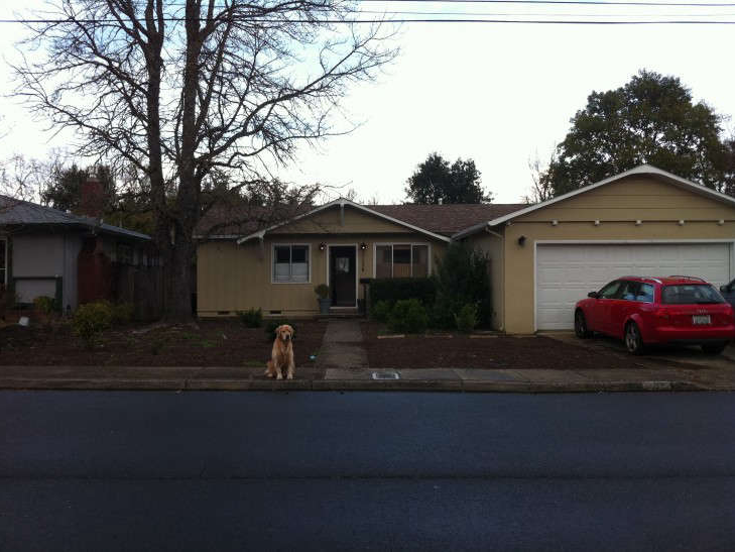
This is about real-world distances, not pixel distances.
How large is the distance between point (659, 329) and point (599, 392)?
10.0 ft

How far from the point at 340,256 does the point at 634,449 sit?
16.6 meters

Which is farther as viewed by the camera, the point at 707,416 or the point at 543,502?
the point at 707,416

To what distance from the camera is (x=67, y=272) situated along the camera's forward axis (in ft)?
59.4

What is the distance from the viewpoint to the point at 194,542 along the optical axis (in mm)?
3980

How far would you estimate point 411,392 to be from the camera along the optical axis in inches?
369

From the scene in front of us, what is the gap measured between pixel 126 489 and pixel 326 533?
73.2 inches

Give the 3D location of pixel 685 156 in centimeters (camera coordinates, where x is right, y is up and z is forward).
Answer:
(1719, 644, 3338)

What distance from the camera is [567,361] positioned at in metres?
11.4

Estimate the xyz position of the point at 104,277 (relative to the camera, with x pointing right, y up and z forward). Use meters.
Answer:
(-8.32, -0.03, 19.50)

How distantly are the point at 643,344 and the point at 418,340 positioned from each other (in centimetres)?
466

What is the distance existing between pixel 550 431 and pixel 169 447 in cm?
413

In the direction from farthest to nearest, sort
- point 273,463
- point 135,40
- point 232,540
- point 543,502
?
1. point 135,40
2. point 273,463
3. point 543,502
4. point 232,540

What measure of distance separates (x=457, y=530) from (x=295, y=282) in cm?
1772

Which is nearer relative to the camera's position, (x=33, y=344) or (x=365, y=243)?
(x=33, y=344)

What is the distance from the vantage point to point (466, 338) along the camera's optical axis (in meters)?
14.3

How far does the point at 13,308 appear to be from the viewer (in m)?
16.9

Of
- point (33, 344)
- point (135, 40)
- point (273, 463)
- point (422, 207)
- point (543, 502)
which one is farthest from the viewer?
point (422, 207)

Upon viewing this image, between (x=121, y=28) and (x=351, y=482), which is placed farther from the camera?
(x=121, y=28)

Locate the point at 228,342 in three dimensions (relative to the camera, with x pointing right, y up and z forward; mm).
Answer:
(-3143, -1504, 13930)

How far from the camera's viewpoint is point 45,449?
6.08m

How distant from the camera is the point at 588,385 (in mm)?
9453

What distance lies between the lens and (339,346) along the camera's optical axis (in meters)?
13.6
